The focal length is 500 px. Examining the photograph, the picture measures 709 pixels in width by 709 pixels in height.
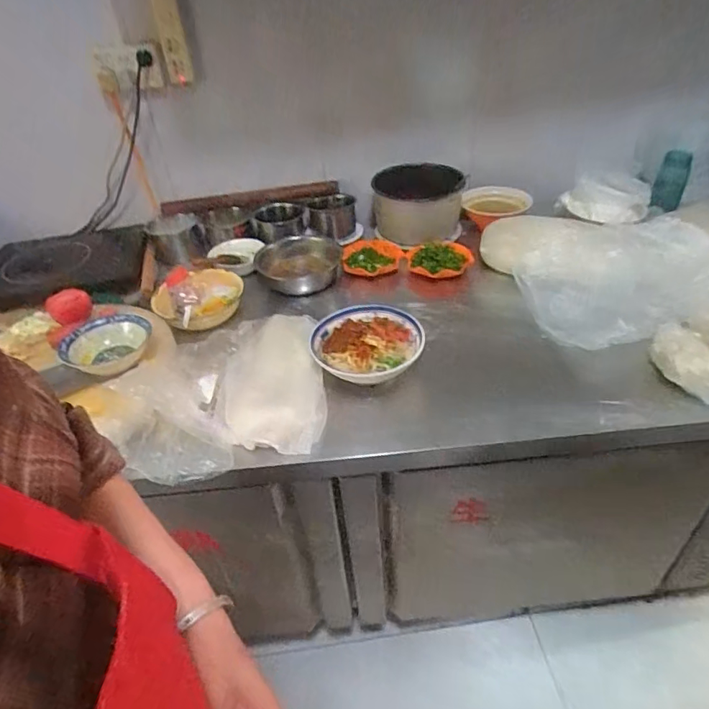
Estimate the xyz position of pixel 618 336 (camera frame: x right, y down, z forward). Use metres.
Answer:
(0.481, -0.032, 0.918)

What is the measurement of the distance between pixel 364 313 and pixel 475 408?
27.6cm

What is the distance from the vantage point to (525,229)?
3.846 feet

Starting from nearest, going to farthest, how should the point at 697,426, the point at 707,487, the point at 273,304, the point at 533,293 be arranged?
1. the point at 697,426
2. the point at 707,487
3. the point at 533,293
4. the point at 273,304

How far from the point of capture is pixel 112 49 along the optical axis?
41.20 inches

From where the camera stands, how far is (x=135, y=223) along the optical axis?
1287mm

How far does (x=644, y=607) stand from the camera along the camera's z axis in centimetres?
137.4

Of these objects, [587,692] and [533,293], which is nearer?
[533,293]

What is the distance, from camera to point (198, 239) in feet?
4.348

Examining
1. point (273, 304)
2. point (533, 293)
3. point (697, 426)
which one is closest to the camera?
point (697, 426)

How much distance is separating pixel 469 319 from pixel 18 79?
3.596ft

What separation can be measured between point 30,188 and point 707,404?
1.479 m

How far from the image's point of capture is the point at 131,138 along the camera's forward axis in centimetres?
118.0

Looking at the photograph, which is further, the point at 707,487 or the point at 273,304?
the point at 273,304

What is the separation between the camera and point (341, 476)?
822 millimetres

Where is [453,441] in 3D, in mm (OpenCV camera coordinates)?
(158, 138, 806)

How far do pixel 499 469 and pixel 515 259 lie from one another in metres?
0.508

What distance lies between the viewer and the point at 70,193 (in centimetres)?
121.7

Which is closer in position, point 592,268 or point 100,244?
point 592,268

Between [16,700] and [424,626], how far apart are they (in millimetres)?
1347

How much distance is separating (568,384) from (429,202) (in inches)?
20.91

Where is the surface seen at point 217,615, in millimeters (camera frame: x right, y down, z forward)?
(-96, 182, 352)

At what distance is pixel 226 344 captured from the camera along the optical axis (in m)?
0.941
